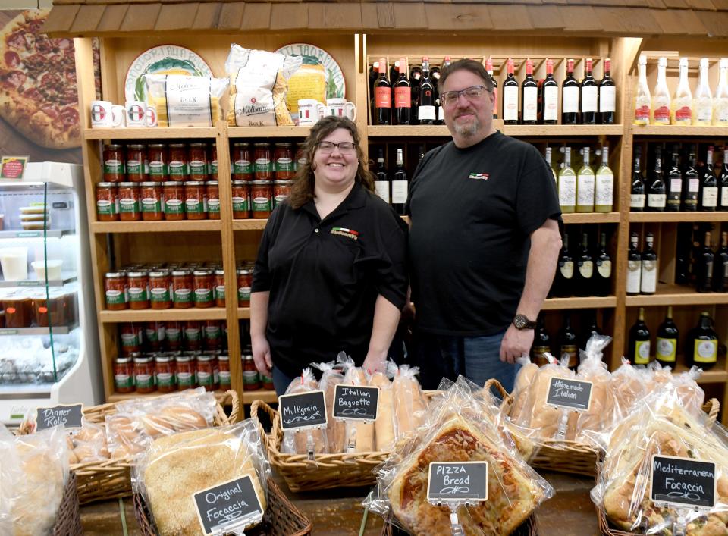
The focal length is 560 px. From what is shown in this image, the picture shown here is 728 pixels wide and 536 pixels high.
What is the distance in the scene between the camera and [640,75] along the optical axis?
2.99 meters

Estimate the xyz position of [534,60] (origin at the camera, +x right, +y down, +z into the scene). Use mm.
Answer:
(911, -1111, 3004)

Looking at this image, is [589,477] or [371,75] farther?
[371,75]

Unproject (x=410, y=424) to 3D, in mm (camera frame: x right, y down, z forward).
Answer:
(101, 341, 1220)

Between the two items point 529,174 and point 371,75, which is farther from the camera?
point 371,75

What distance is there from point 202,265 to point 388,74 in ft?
4.53

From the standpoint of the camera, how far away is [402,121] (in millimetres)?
2746

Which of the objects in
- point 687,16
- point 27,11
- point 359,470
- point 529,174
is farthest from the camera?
point 27,11

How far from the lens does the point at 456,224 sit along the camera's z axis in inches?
75.9

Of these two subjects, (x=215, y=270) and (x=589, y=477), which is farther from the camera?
(x=215, y=270)

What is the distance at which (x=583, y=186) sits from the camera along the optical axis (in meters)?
2.82

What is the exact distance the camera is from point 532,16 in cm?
252

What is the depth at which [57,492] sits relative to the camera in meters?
0.98

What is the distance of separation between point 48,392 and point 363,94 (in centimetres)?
194

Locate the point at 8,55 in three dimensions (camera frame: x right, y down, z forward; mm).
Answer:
(-1978, -1182, 3127)

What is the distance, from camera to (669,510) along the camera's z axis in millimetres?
917

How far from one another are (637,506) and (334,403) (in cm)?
59

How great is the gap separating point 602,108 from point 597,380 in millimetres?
1933

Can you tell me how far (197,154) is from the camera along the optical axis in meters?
2.72

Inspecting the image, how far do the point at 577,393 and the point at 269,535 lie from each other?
0.69 meters

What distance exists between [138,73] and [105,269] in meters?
1.03

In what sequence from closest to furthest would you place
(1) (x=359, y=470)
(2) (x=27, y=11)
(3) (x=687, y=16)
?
(1) (x=359, y=470) → (3) (x=687, y=16) → (2) (x=27, y=11)

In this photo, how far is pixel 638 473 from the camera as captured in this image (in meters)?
0.96
